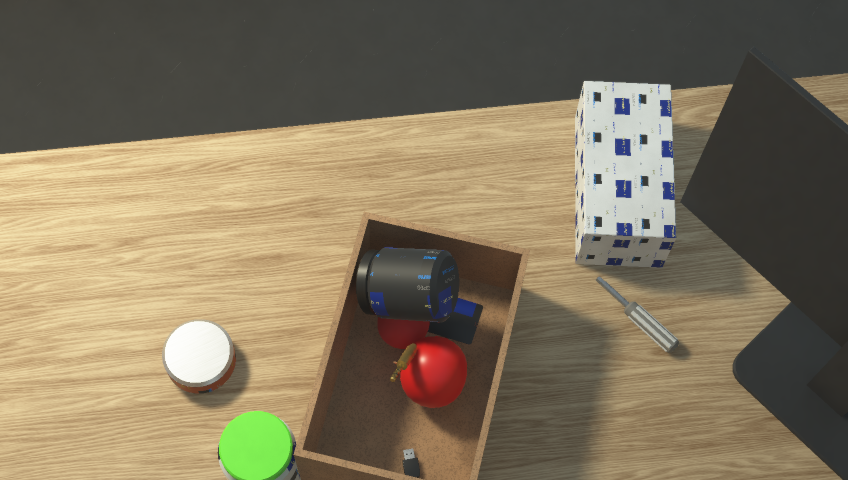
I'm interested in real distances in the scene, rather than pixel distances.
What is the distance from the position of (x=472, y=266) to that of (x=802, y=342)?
41.4 cm

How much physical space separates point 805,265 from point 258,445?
634mm

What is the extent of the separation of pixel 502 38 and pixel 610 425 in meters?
1.208

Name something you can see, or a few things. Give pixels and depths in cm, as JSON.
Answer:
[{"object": "can", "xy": [199, 356], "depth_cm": 157.7}, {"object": "box", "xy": [624, 175], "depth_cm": 161.2}]

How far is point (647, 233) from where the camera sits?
1.582m

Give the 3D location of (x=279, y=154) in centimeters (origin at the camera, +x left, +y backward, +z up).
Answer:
(18.8, -172.4, 11.1)

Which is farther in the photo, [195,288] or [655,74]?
[655,74]

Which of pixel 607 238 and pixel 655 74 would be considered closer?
pixel 607 238

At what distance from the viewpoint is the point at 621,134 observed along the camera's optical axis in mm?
1635

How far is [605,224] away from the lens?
1586mm

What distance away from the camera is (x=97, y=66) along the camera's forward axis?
258.3 cm

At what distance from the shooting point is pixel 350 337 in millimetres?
1623

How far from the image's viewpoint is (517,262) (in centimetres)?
156.8

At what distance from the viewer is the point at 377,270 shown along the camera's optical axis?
1.505 m

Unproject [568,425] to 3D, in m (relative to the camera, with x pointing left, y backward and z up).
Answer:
(-0.173, -1.586, -0.221)

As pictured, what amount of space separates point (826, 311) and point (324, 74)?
1.325 metres

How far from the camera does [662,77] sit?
2591 millimetres

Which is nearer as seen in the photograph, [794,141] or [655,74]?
[794,141]
